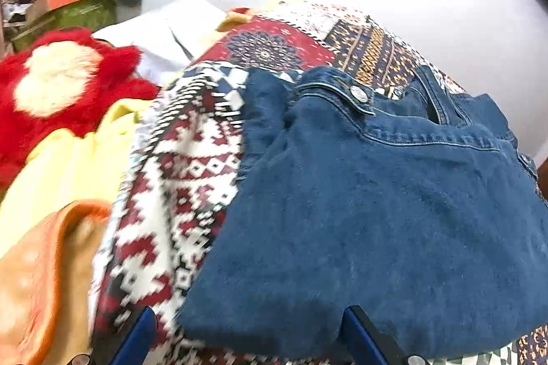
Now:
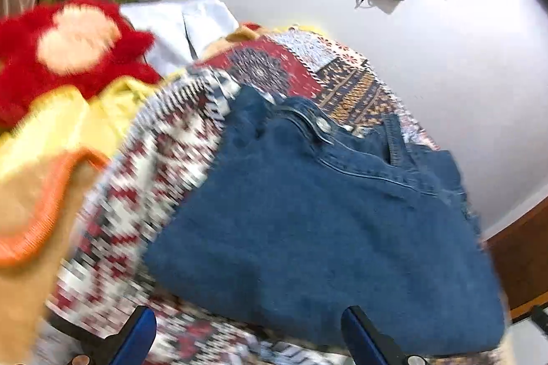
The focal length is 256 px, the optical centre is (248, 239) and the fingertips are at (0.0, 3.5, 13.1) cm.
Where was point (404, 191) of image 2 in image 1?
[464, 153]
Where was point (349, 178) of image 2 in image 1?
[403, 150]
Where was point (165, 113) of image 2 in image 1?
[165, 129]
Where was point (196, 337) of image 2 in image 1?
out of view
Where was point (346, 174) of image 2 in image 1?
[398, 146]
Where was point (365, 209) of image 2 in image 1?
[429, 186]
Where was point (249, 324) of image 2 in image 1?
[323, 356]
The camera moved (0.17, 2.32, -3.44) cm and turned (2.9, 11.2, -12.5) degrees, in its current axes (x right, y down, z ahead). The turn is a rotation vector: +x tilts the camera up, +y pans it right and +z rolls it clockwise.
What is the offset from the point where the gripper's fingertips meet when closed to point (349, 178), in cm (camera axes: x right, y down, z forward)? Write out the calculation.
Same point in image 1: (403, 150)
Lens distortion: too large to triangulate
Estimated depth: about 22.9 cm
Right of the camera: about 9.8 cm
Down from the camera: about -5.9 cm
Offset = (right, down, depth) - fingertips = (9.8, -5.9, 22.9) - (0.0, 3.5, 13.1) = (9.8, -9.4, 9.8) cm
Between the fingers? no
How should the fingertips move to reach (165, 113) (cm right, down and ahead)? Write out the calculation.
Same point in image 1: (165, 129)
Lens distortion: too large to triangulate
Estimated depth: about 17.3 cm
Right of the camera: about -6.4 cm
Down from the camera: about -9.7 cm
Offset = (right, down, depth) - fingertips = (-6.4, -9.7, 17.3) - (0.0, 3.5, 13.1) = (-6.4, -13.2, 4.2) cm
Between the fingers? no
